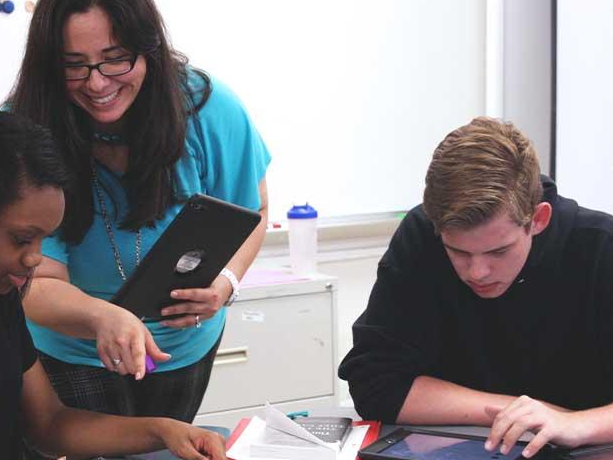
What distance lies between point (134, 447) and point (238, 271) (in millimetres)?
466

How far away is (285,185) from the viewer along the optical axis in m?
3.33

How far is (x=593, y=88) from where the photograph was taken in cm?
368

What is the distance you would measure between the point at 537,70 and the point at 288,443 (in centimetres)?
245

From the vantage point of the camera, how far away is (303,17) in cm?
330

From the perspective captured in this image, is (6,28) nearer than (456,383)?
No

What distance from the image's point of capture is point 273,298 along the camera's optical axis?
293 centimetres

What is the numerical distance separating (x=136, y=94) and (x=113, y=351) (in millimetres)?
416

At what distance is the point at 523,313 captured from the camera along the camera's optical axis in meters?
1.69

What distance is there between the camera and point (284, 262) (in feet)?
10.9

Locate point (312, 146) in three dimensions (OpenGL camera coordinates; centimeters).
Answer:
(2, 27, -337)

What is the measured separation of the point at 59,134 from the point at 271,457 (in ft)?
2.00

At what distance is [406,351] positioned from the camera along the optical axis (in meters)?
1.69

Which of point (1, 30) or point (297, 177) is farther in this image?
point (297, 177)

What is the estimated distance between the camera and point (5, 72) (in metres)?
2.86

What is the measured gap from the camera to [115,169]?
1734mm

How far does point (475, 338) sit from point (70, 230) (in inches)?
26.6

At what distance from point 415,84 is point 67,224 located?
2047 millimetres

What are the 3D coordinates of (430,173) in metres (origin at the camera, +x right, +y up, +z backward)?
(0.18, 0.08, -1.58)

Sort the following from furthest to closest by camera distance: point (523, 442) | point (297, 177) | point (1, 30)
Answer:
point (297, 177) > point (1, 30) > point (523, 442)

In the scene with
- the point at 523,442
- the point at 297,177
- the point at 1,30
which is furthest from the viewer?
the point at 297,177

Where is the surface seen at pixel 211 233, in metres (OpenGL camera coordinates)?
(-0.14, -0.01, -1.58)

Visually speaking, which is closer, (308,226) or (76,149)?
(76,149)
